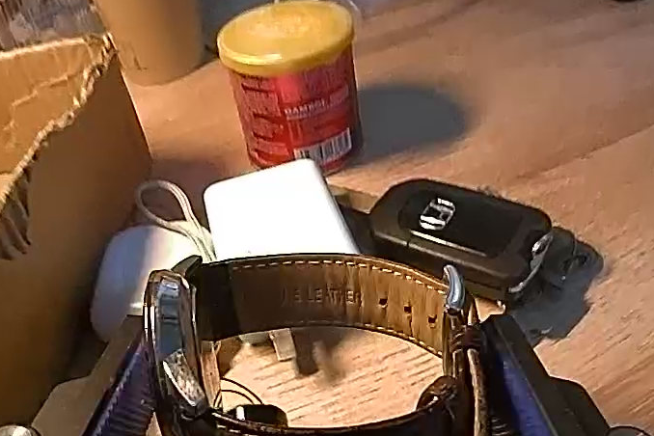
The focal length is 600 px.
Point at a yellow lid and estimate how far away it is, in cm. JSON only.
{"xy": [286, 36], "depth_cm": 24.0}
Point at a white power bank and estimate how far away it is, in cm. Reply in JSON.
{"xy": [277, 210], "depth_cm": 20.9}
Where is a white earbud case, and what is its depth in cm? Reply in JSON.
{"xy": [132, 268], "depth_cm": 20.3}
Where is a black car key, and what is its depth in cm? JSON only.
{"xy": [461, 230], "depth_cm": 20.0}
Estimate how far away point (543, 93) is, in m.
0.288
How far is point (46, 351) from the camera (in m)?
0.174
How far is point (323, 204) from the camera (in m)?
0.209
